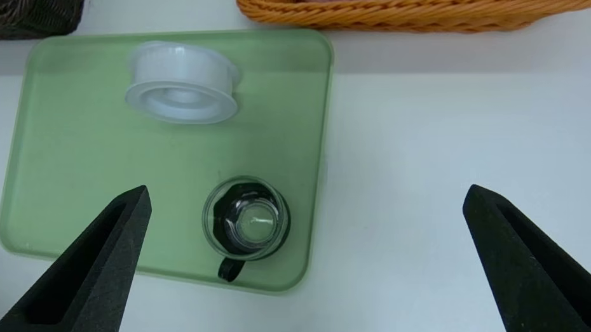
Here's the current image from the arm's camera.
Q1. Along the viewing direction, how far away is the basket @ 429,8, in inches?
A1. 12.2 inches.

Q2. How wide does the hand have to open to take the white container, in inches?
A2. 3.5 inches.

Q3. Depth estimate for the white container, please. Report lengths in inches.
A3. 13.8 inches.

